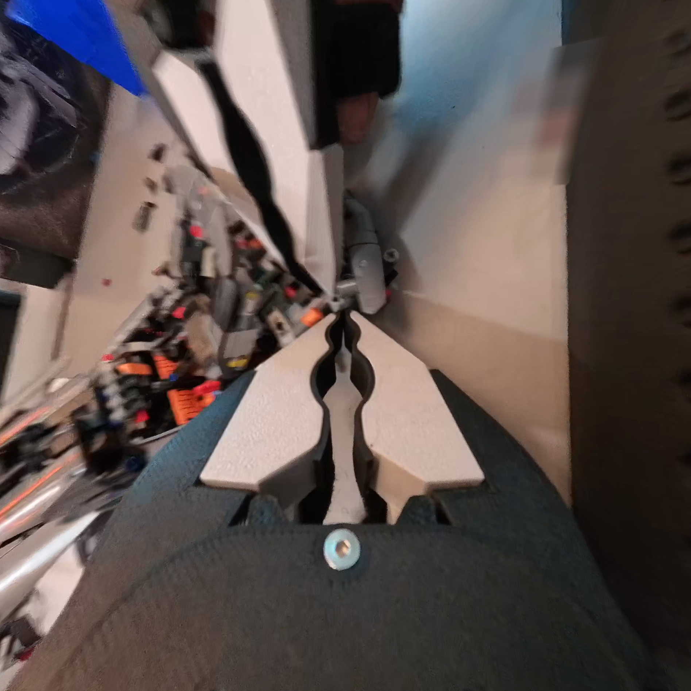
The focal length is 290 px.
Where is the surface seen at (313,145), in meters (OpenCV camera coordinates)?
(-0.010, -0.062, 0.091)

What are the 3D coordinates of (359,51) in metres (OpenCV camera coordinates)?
(0.005, -0.096, 0.097)

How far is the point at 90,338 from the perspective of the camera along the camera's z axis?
0.32 meters

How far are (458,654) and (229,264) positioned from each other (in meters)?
0.13

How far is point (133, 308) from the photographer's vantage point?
285 millimetres

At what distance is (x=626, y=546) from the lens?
87 mm

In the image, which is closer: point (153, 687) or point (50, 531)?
point (153, 687)

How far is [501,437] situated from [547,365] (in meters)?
0.06

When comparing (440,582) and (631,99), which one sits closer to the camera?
(440,582)

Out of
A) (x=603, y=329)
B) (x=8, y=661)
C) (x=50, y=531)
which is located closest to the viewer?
(x=603, y=329)

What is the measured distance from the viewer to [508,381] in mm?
122

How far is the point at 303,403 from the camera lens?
8.3 cm

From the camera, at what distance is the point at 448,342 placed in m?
0.14

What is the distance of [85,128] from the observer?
38.1cm

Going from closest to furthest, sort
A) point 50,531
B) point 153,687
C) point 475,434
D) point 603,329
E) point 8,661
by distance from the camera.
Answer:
point 153,687 → point 475,434 → point 603,329 → point 50,531 → point 8,661

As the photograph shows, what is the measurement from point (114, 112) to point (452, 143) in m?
0.48

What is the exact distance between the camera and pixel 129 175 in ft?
1.10

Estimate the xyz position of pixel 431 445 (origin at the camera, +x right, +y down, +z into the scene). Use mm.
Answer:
(21, 24, 71)

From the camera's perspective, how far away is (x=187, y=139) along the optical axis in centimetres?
12.1

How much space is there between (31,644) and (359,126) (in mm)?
489

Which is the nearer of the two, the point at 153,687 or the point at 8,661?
the point at 153,687

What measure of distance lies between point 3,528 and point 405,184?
0.26 meters

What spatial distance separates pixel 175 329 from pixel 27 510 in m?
0.11
